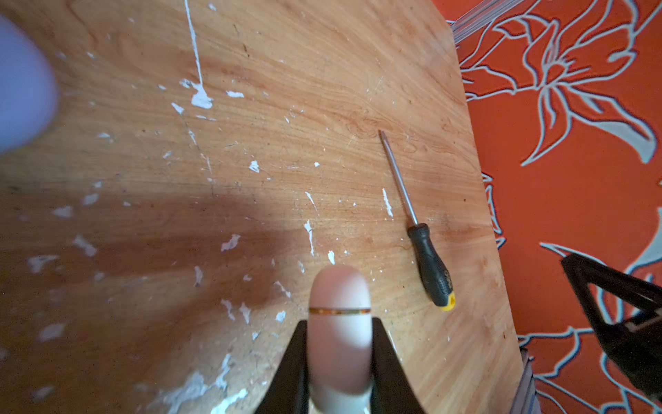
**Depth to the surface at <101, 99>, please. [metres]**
Approx. 0.10m.

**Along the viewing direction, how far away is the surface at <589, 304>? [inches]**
Approx. 8in.

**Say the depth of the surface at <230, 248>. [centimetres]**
Approx. 12cm.

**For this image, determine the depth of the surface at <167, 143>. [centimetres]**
Approx. 11cm.

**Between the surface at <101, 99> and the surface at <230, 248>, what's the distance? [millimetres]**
Approx. 83mm.

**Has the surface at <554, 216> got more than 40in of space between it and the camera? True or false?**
False.

